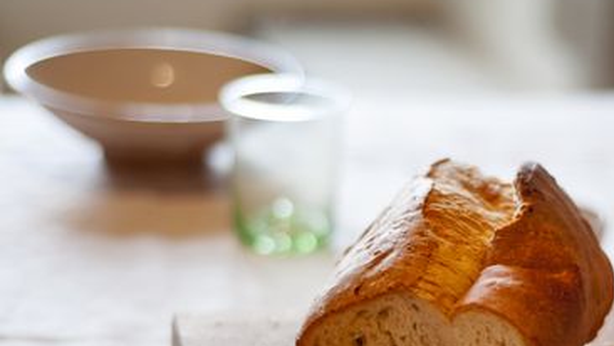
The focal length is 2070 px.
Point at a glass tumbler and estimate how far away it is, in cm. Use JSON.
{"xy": [284, 160], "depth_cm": 114.1}
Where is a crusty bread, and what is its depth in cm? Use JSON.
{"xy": [462, 298], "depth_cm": 84.9}
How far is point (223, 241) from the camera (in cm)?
115.6
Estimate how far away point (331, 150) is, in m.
1.141
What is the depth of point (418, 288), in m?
0.846
